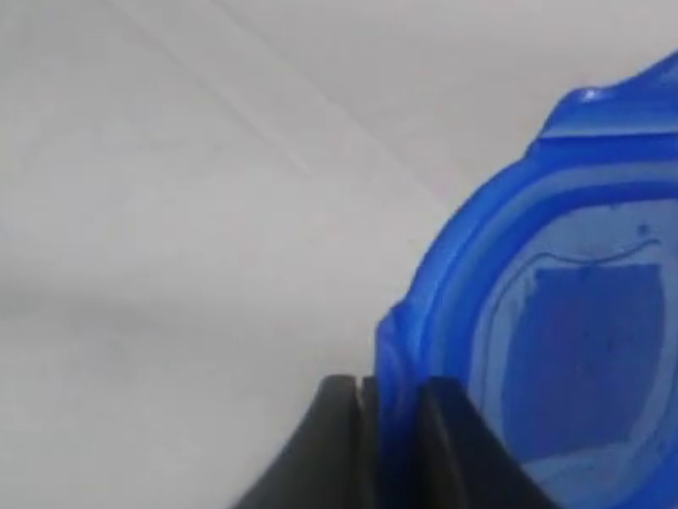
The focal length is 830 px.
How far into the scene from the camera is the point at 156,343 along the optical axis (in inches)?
16.22

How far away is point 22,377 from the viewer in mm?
411

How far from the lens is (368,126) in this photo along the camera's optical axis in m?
0.393

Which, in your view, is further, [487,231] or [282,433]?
[282,433]

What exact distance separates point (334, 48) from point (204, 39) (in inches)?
2.30

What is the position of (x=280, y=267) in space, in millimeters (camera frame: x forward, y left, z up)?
(407, 28, -6)

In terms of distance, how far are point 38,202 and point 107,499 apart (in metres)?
0.150

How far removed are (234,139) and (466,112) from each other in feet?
0.360

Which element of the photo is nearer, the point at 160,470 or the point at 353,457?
the point at 353,457

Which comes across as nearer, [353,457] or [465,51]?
[353,457]

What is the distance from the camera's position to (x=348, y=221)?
40.3cm

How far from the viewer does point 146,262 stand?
1.322ft

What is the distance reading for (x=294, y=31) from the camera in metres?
0.382

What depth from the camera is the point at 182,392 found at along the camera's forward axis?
41.8cm

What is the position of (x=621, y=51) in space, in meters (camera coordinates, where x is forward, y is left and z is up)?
(0.389, -0.134, 0.096)

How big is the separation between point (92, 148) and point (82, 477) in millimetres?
161

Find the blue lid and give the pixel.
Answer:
(611, 336)

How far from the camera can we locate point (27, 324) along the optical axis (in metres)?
0.406
